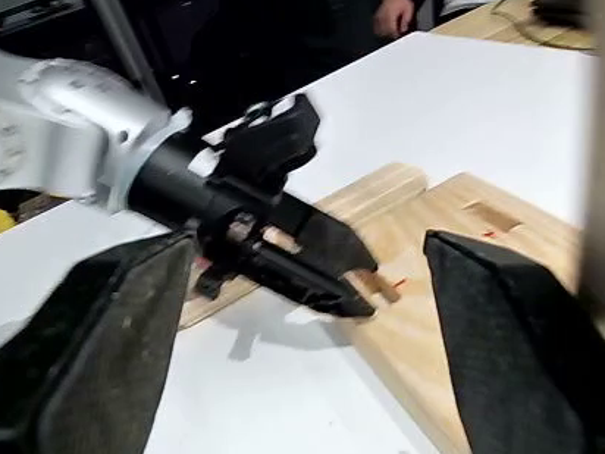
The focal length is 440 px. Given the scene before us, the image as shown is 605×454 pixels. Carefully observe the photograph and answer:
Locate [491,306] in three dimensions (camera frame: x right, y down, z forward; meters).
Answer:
(0.030, 0.013, 0.072)

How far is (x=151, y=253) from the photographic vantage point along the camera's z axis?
0.267 ft

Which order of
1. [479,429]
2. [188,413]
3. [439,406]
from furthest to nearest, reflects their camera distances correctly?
[188,413]
[439,406]
[479,429]

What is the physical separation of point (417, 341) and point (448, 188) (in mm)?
130

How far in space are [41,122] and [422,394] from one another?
8.38 inches

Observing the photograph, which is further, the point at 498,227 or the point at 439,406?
the point at 498,227

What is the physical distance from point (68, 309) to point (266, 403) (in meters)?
0.205

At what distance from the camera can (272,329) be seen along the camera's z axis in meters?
0.291

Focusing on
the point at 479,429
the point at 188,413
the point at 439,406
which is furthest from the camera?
the point at 188,413

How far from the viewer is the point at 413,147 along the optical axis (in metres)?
0.417

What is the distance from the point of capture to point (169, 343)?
91 millimetres

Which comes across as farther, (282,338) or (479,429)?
(282,338)

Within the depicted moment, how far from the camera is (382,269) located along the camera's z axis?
274mm

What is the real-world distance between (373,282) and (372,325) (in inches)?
1.18

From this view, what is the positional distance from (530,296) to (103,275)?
6.6cm

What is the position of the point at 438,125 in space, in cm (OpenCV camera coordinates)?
(13.5, -10.1, 43.7)

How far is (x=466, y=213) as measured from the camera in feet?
0.951

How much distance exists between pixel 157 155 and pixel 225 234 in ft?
0.172

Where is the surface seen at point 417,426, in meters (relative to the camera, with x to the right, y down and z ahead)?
(0.056, 0.096, 0.218)

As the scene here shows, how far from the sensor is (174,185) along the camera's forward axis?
0.224 metres

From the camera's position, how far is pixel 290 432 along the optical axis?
0.235m

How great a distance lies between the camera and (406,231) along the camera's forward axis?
29.4 cm

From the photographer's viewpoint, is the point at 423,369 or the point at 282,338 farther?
the point at 282,338
